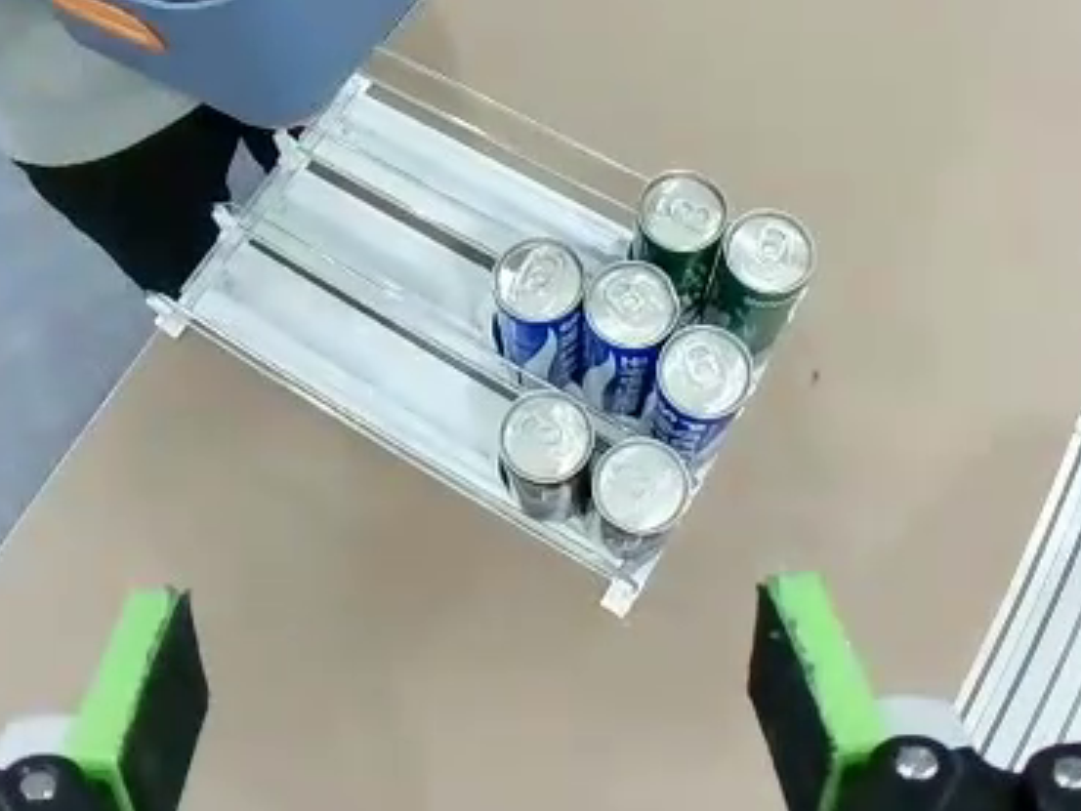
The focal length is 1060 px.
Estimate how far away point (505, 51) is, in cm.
80.2
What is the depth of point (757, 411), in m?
0.68
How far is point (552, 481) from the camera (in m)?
0.55
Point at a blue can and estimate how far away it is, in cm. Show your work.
Pixel: (634, 311)
Endpoints: (584, 339), (666, 339)
Size in the image = 666 − 584 = 82 px
Actual size ≈ 4.4 cm
Depth = focal length × actual size / size in the image = 1060 × 4.4 / 82 = 56.9 cm
